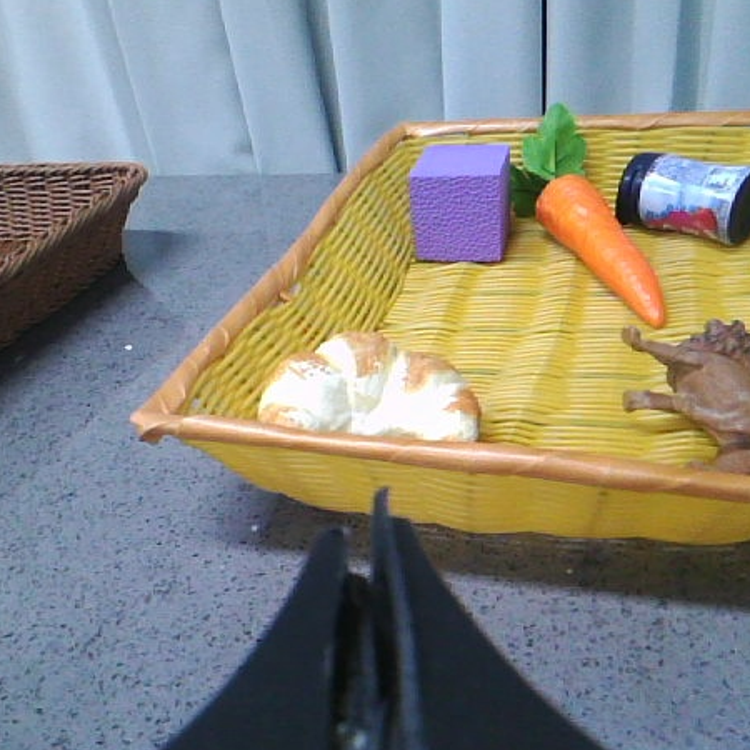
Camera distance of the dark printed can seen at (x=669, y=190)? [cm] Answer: Somewhere near 52.4 cm.
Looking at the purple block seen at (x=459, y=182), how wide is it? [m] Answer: About 0.063 m.
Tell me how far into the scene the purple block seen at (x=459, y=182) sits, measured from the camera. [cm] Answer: Looks like 51.6 cm.
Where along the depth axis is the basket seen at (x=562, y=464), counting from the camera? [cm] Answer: 27.7 cm, roughly.
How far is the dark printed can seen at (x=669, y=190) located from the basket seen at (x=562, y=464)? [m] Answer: About 0.313 m, straight-line.
